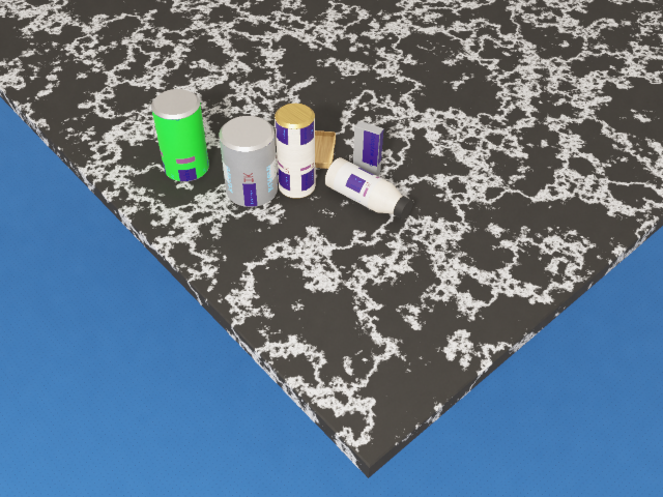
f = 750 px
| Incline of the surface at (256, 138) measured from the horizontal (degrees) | 0 |
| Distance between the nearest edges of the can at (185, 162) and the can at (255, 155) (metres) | 0.040 |
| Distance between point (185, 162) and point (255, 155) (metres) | 0.129 |
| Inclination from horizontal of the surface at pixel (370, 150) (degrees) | 90 |
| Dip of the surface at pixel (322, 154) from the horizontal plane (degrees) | 0 |
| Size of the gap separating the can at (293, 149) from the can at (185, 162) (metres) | 0.110 |
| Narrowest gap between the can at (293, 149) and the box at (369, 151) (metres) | 0.062 |
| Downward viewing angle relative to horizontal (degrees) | 48 |
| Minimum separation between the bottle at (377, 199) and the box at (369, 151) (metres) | 0.014 |
